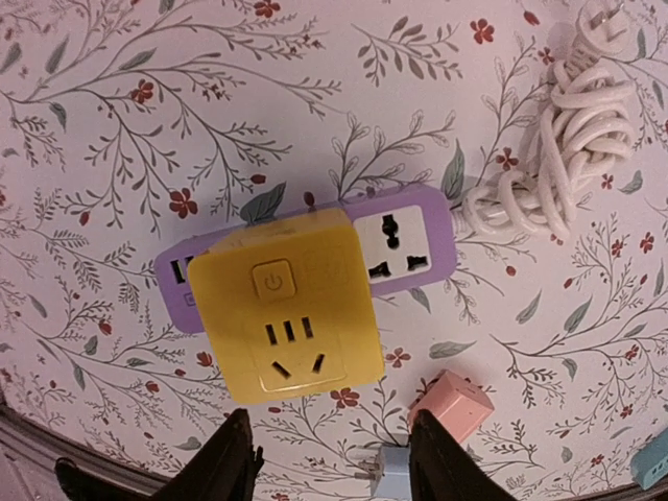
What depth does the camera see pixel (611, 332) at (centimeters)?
21.3cm
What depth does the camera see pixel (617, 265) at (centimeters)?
20.2cm
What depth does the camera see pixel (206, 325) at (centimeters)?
11.6cm
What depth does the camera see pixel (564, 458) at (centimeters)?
24.2cm
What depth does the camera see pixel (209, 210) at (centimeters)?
20.1cm
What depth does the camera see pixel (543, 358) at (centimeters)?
21.8cm
